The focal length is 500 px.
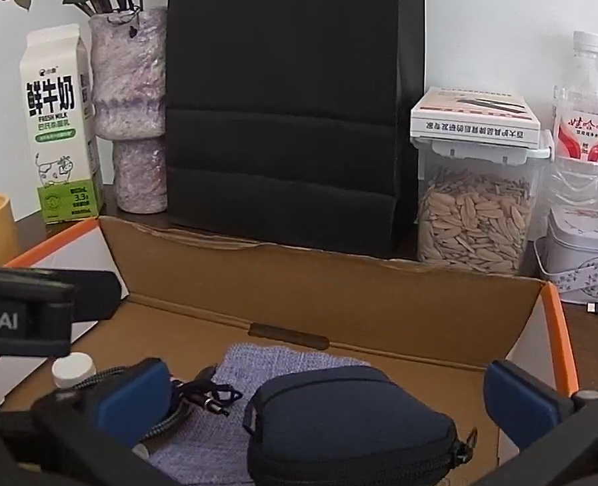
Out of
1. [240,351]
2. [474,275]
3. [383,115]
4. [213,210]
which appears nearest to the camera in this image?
[474,275]

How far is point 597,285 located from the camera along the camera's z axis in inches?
13.95

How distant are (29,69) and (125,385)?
0.511 meters

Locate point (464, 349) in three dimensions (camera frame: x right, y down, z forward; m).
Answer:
(0.103, 0.067, 0.295)

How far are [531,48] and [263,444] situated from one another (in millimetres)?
444

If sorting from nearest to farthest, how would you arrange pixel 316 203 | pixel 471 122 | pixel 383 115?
1. pixel 471 122
2. pixel 383 115
3. pixel 316 203

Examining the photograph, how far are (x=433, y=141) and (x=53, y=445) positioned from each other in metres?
0.345

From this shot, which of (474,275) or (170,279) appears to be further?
(170,279)

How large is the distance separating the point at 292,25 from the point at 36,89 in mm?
303

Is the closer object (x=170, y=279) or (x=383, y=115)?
(x=170, y=279)

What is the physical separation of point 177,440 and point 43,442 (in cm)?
15.5

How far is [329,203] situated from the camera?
1.499 feet

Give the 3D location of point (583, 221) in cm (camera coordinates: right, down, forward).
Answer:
(24.3, -1.9, 37.5)

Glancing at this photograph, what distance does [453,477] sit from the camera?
0.720 ft

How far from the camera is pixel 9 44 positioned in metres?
0.734

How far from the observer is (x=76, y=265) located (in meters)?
0.339

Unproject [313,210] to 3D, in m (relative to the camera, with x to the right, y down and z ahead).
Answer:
(0.014, -0.031, 0.466)

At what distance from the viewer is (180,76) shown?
19.07 inches

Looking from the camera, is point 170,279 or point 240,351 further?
point 170,279

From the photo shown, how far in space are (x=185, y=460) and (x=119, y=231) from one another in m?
0.201

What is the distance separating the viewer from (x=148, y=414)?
116 mm

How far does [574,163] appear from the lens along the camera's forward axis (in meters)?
0.406

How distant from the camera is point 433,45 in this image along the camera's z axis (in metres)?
0.466
